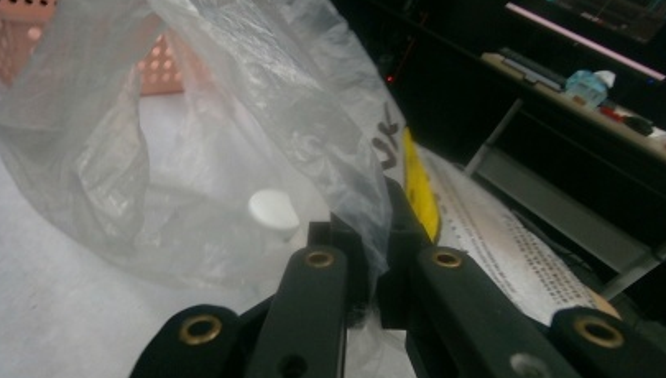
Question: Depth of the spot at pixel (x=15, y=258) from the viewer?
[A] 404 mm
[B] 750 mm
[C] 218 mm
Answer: [C]

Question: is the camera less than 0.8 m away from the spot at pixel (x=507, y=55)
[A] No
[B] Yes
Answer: [A]

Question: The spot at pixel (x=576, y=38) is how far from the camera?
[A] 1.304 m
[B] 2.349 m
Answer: [A]

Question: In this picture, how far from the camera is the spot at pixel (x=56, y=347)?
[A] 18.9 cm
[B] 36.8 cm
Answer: [A]

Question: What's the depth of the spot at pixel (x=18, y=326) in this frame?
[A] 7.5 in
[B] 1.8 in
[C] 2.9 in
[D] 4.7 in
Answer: [A]

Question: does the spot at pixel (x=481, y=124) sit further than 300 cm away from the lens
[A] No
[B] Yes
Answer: [A]

